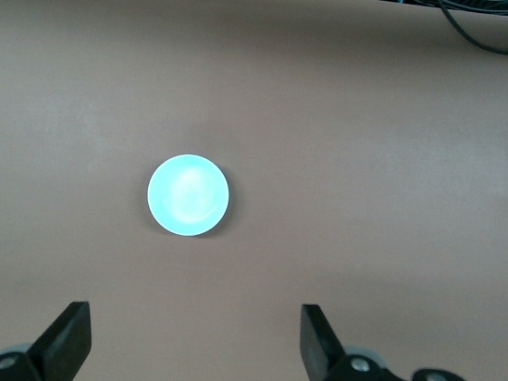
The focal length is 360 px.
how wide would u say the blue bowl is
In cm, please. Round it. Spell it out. twelve centimetres
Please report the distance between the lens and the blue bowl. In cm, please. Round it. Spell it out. fifty-seven centimetres
